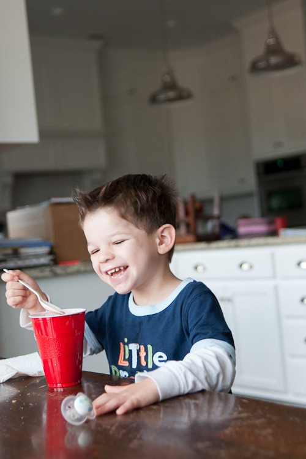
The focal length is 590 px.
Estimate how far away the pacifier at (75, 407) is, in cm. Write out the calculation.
Edges: (61, 414), (92, 405)
True span ≈ 3.5 cm
Span in the image = √((92 - 61)² + (414 - 405)²) = 32 px
Distance = focal length · true span / span in the image = 590 · 3.5 / 32 = 64.5 cm
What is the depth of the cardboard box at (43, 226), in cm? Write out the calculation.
Edges: (7, 233), (83, 234)
True span ≈ 26.7 cm
Span in the image = √((83 - 7)² + (234 - 233)²) = 76 px
Distance = focal length · true span / span in the image = 590 · 26.7 / 76 = 207.3 cm
